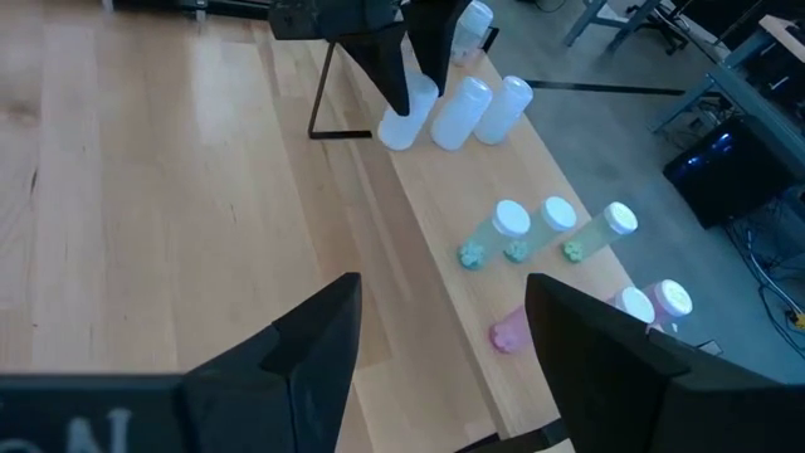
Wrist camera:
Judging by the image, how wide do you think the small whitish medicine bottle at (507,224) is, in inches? 0.9 inches
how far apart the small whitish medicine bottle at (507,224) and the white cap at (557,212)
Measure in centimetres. 5.2 centimetres
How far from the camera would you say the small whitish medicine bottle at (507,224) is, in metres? 0.270 metres
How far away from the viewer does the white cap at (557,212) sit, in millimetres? 296 millimetres
